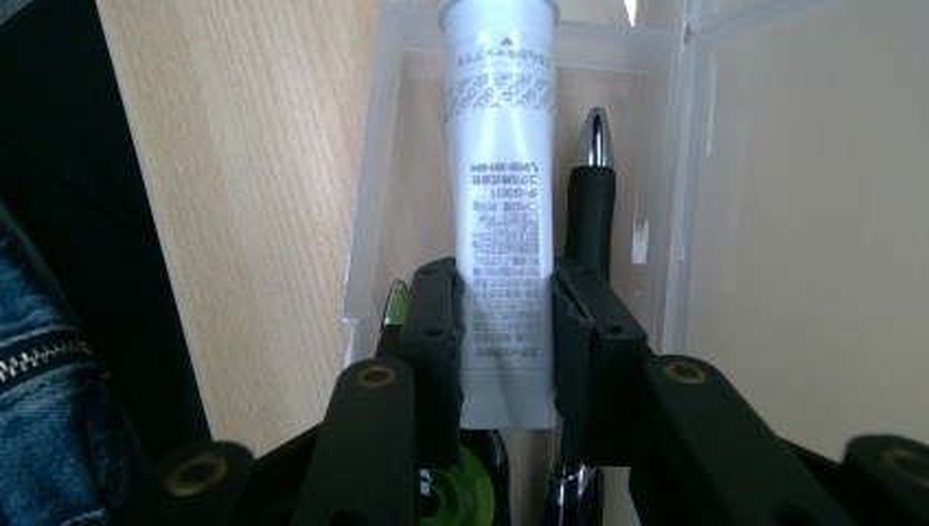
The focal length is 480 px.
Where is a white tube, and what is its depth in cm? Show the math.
Location: (498, 198)
Opposite edges: (456, 214), (551, 214)
Apparent span = 551 - 456 = 95 px
True span ≈ 1.7 cm
Distance = focal length · true span / apparent span = 480 · 1.7 / 95 = 8.6 cm
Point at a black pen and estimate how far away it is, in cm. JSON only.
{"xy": [592, 207], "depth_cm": 9.6}
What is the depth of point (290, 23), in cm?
12.9
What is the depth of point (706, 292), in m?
0.12
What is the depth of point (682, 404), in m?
0.06
